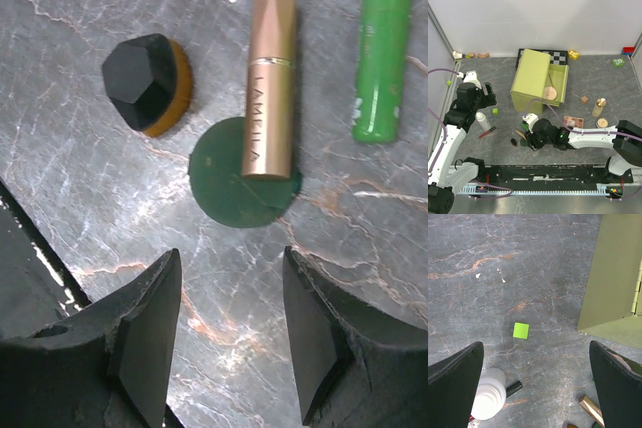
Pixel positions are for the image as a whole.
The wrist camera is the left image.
Determine the axial distance between the fingertips and the dark green disc at (226, 192). I need it in inches. 1.7 inches
Determine the axial distance between the fingertips and the bronze-gold tube at (270, 98). I need it in inches. 2.3 inches
Determine the axial distance between the fingertips and the bright green tube at (381, 71). I need it in inches. 2.4 inches
Determine the axial distance between the fingertips and the black brush at (146, 82). I need it in inches. 2.3 inches
